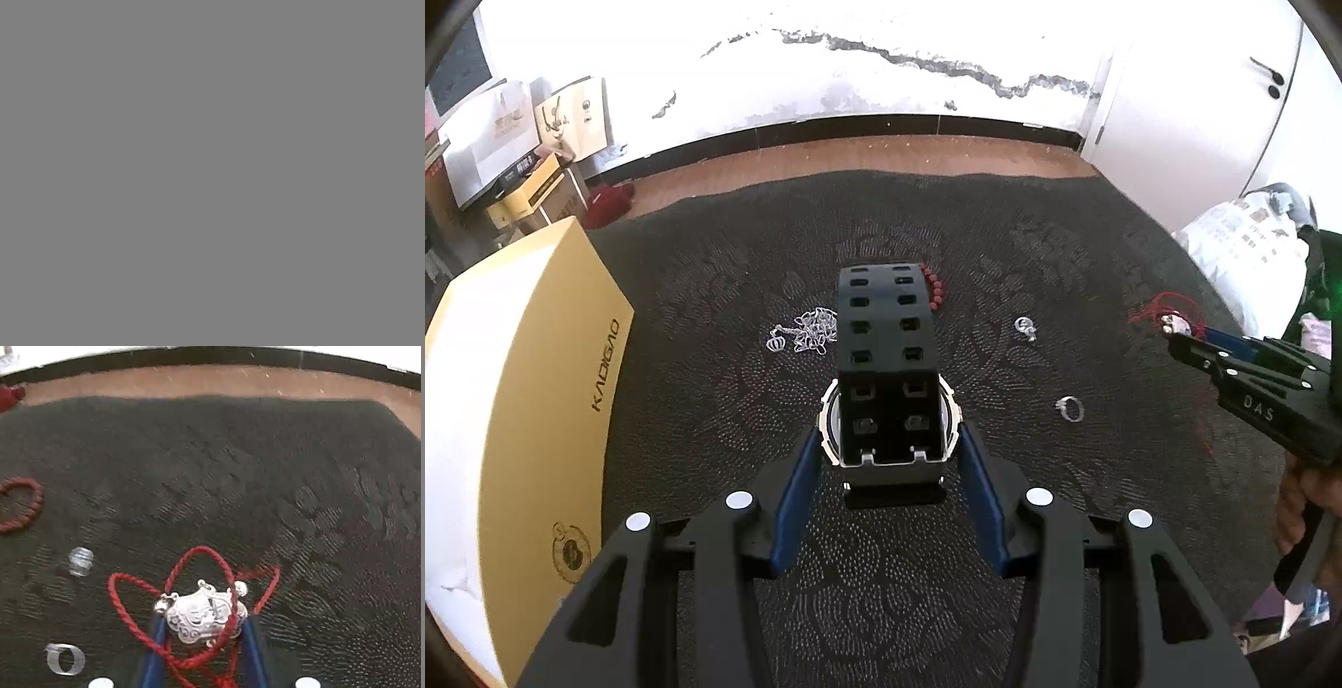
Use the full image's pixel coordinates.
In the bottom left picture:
What's the camera's distance to the surface at (114, 546)? Answer in inches. Digits only.
Answer:
8.6
how far is the surface at (56, 671) from the silver pendant @ (201, 618) in real life
Answer in inches. Digits only.
Answer:
4.5
Depth estimate for the silver pendant @ (201, 618), please. Answer in inches. Digits only.
Answer:
4.6
What is the depth value of the surface at (402, 441)? Answer in inches. Digits only.
Answer:
11.8
